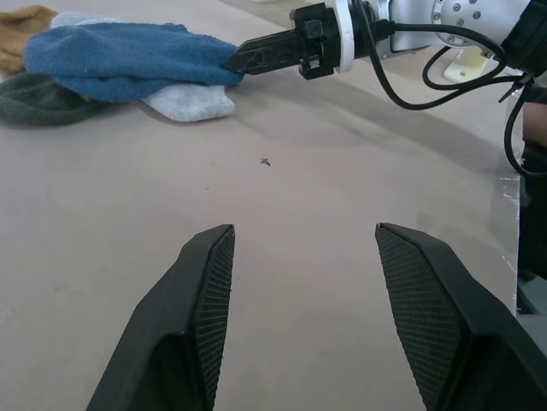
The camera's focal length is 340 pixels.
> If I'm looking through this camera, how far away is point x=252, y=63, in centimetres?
29.9 centimetres
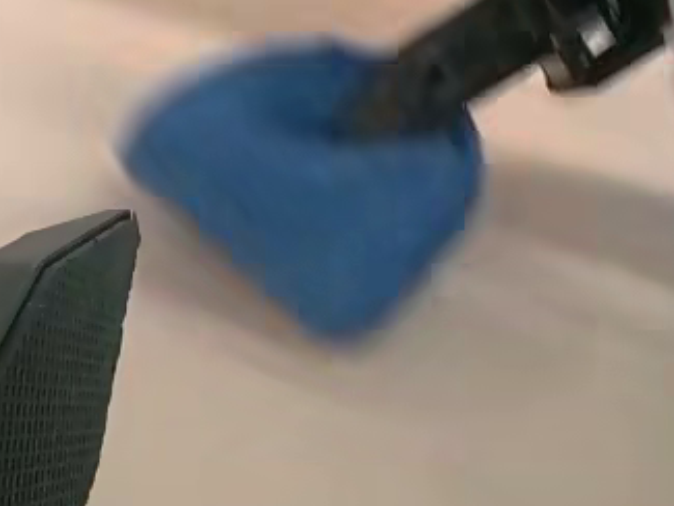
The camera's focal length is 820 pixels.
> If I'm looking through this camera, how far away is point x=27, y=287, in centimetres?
7.5 centimetres
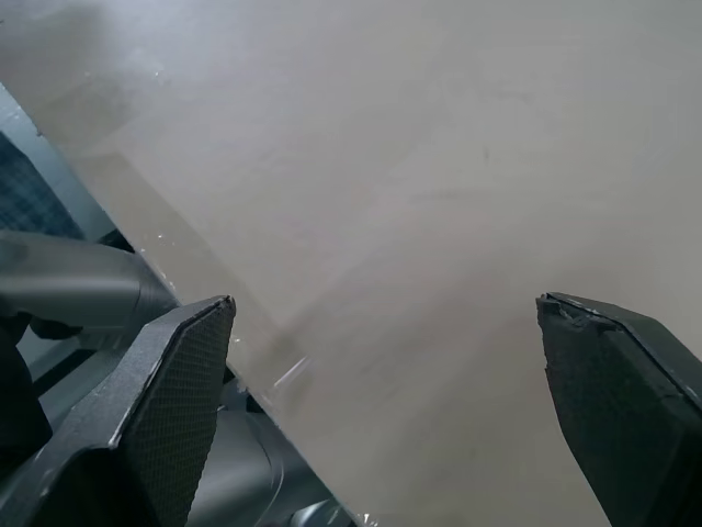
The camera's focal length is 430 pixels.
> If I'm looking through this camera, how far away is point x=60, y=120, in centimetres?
23.8 centimetres
